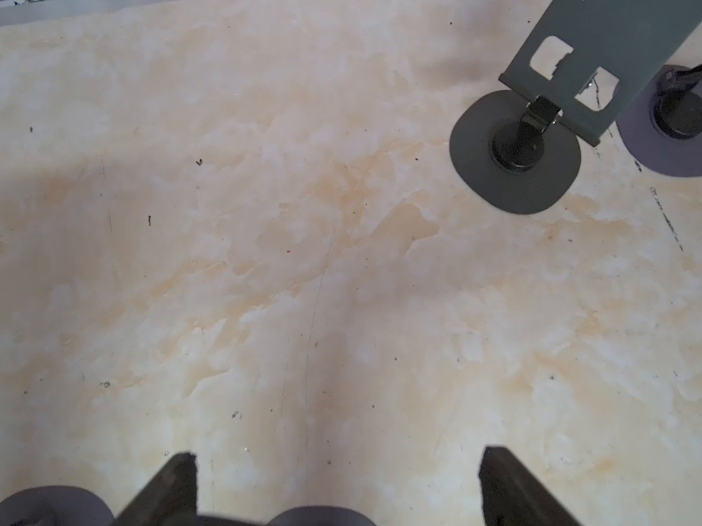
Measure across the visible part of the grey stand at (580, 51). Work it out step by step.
Real span ≈ 5.7 cm
Edges: (540, 19), (635, 95)
Span in pixels = sqrt((635 - 540)^2 + (95 - 19)^2) = 122 px
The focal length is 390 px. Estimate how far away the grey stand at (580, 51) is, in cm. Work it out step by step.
Distance = focal length * real span / span in pixels = 390 * 5.7 / 122 = 18.2 cm
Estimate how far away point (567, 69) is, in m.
0.195
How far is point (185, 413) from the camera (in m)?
0.221
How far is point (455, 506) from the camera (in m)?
0.210
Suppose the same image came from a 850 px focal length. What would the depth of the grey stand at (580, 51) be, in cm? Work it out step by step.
Distance = focal length * real span / span in pixels = 850 * 5.7 / 122 = 39.7 cm
